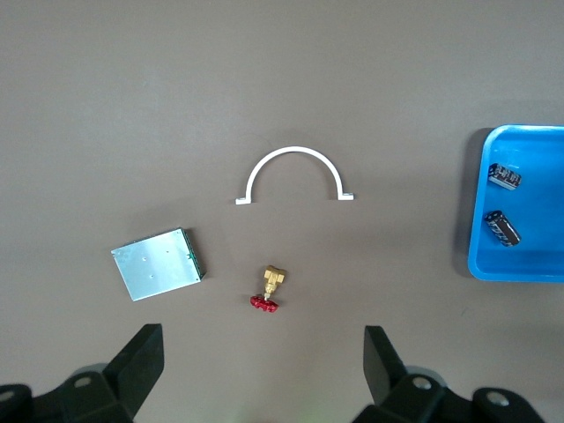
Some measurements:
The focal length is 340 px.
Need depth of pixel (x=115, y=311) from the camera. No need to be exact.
65 cm.
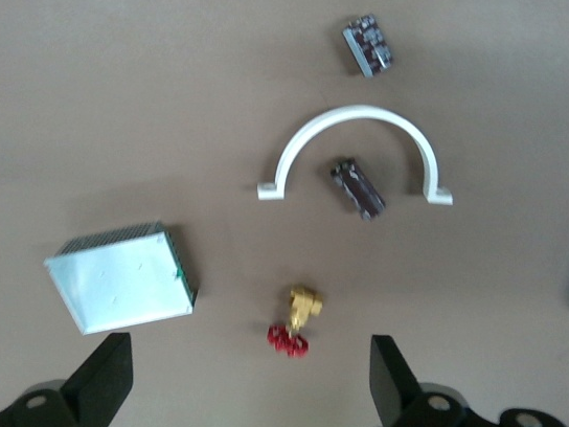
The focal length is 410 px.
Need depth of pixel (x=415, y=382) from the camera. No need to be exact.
12 cm.
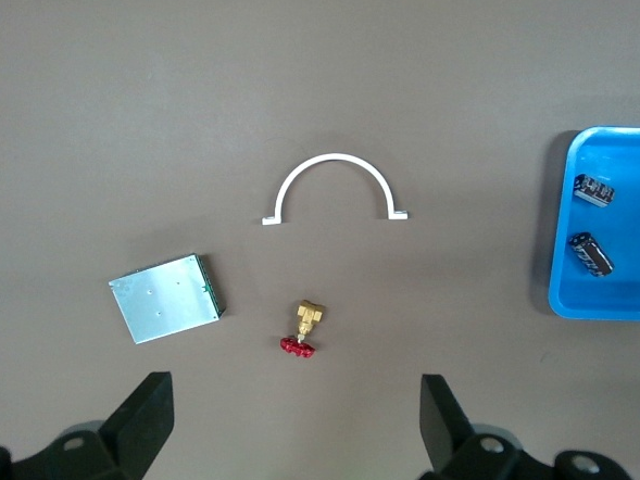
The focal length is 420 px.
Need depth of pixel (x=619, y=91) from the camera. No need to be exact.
55 cm.
